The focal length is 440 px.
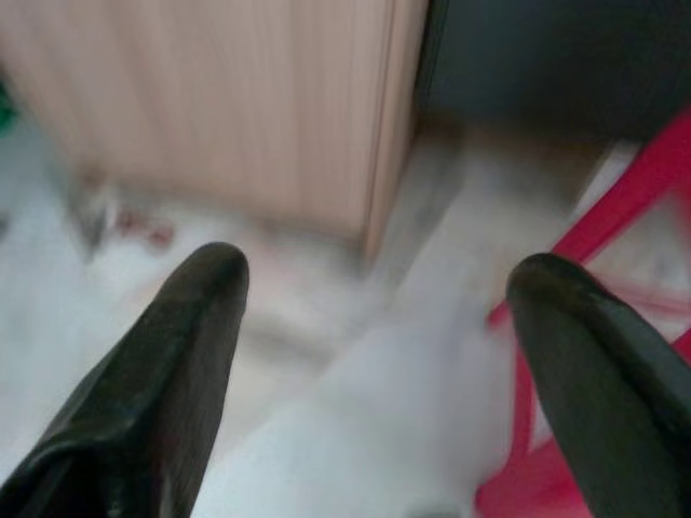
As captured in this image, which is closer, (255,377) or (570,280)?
(570,280)

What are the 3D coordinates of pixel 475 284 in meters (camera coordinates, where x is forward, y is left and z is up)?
(0.748, -0.216, -0.046)

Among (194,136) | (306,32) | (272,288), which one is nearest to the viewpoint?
(306,32)

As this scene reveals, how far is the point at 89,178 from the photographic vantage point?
80.3 cm

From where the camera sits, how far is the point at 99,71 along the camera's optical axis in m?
0.566

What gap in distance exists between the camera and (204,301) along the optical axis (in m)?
0.077

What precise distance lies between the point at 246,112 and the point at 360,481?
0.488 m

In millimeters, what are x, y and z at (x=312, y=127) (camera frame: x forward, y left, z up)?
(542, 46, 162)

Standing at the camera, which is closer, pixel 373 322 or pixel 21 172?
pixel 373 322

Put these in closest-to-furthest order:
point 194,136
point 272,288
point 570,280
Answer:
1. point 570,280
2. point 194,136
3. point 272,288

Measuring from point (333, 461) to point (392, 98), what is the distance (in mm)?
451

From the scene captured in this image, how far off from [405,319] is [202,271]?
24.59 inches

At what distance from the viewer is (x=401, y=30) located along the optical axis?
0.421m

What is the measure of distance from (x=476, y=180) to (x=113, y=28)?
66.8 centimetres

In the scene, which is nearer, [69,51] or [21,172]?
[69,51]

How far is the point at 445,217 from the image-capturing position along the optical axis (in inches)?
32.67

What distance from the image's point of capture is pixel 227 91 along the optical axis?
0.535m

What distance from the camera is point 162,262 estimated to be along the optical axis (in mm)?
729

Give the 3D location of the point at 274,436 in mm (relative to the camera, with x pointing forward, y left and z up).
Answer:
(574, 99, -237)

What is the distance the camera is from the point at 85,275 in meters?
0.712

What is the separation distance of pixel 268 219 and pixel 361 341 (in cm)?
29.4

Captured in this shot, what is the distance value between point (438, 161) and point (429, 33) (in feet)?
1.211

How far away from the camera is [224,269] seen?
9.2cm
